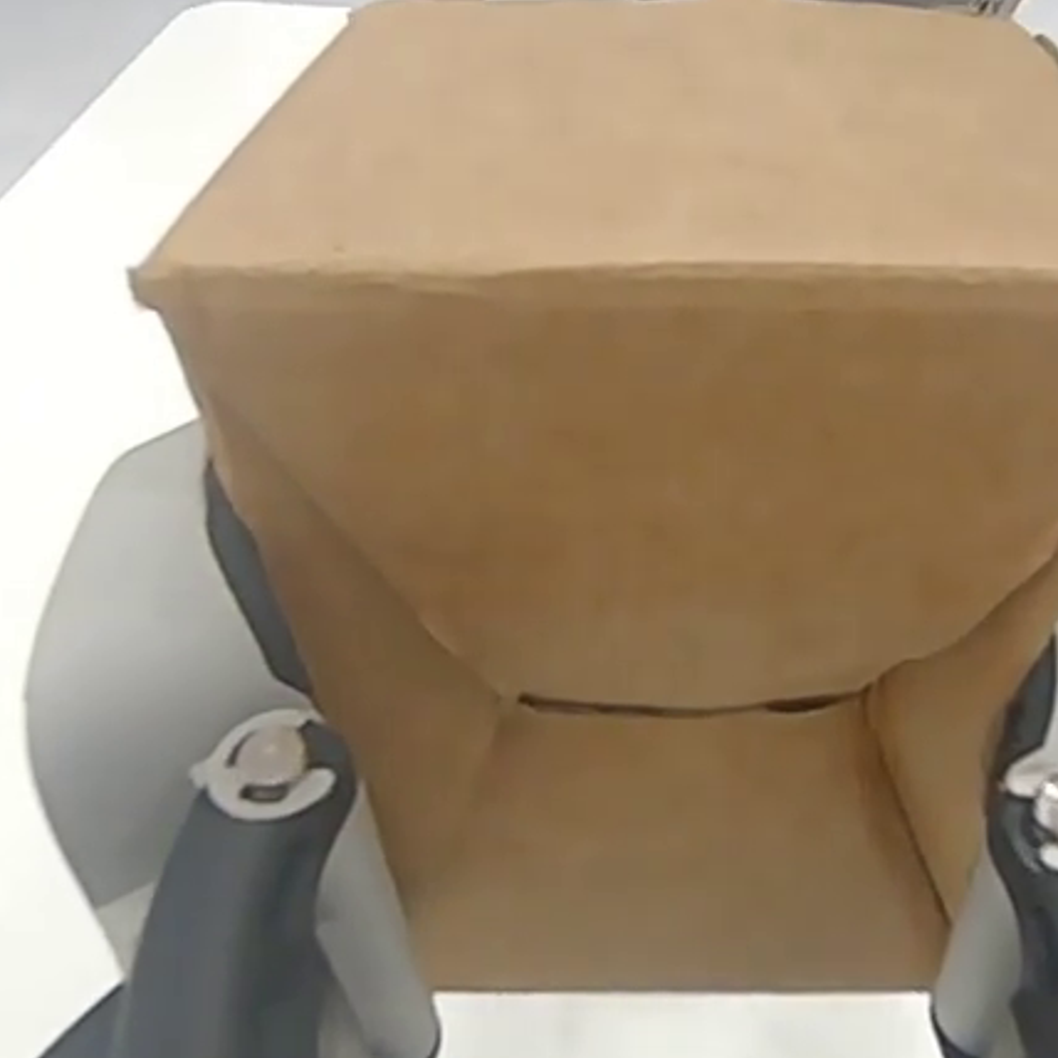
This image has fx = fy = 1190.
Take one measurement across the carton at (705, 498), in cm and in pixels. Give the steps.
Actual span ≈ 10.0 cm
Edges: (705, 1), (705, 990)
Apparent span = 990 - 1 = 989 px
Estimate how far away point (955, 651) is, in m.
0.105
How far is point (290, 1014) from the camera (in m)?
0.077
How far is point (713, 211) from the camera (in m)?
0.085
